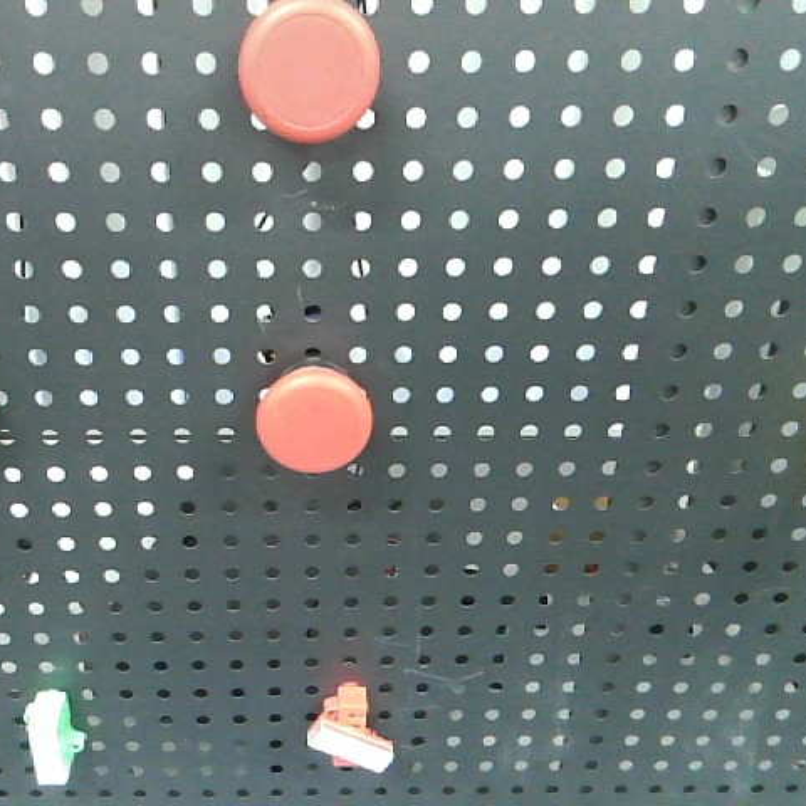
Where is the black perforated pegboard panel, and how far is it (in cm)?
(479, 439), 30.0 cm
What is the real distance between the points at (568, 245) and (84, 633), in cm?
24.0
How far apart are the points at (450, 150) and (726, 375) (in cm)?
13.0
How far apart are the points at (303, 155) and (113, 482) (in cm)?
13.7
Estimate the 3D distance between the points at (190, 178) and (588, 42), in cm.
12.6
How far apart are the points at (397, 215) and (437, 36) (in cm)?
5.3
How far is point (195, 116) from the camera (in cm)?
25.2
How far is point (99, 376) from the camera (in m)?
0.288
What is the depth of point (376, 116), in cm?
25.2
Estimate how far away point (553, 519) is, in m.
0.320
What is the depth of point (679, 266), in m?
0.275
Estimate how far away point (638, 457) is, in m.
0.308
